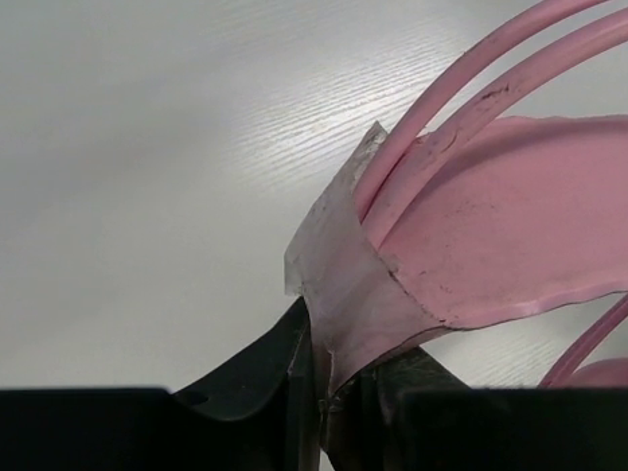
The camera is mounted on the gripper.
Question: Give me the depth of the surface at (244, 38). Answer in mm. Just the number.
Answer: 385

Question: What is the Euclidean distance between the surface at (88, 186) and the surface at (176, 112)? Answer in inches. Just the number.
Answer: 3.0

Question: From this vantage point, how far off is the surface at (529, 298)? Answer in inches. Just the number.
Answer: 3.3

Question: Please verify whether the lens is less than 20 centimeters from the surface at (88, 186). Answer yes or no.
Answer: no

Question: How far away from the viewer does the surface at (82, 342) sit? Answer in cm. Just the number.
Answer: 35.5

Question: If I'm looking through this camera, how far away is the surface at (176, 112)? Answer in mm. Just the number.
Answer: 376

